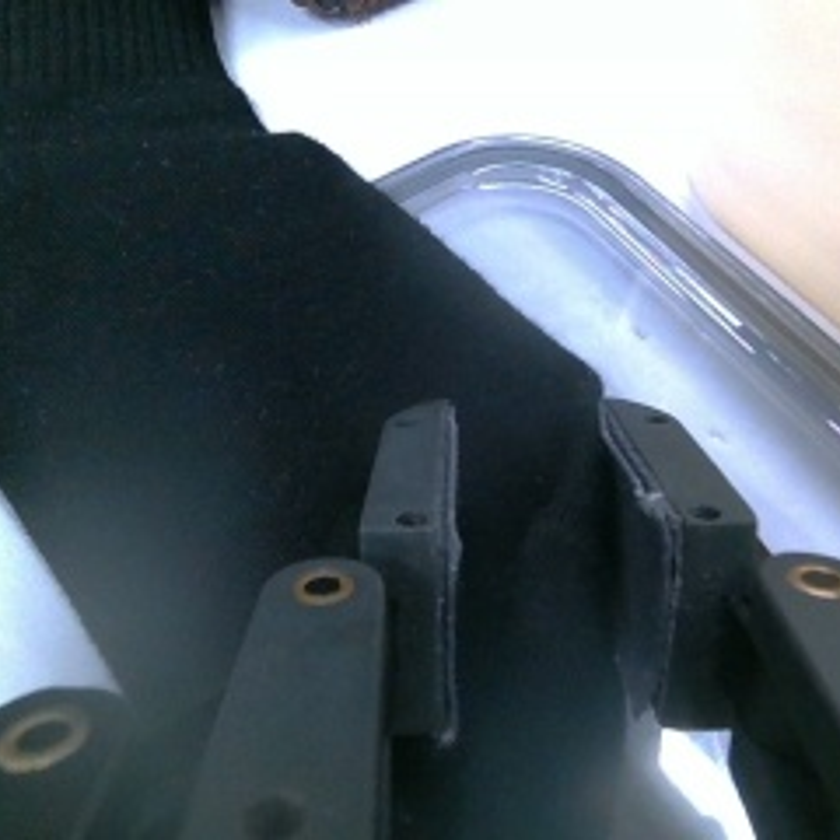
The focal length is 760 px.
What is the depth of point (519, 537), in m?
0.094
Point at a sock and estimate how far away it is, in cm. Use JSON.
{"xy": [166, 306], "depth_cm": 11.4}
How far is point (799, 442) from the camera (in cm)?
12.4
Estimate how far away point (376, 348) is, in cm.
11.1
